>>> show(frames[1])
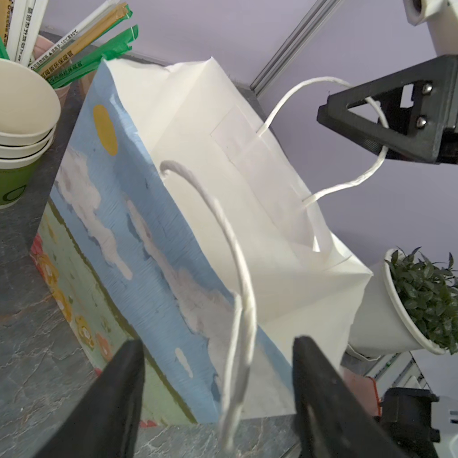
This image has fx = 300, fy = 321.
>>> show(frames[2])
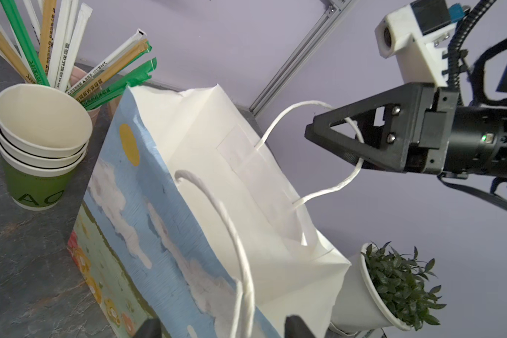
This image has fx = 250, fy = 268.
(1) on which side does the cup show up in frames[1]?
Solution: left
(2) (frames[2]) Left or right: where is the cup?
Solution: left
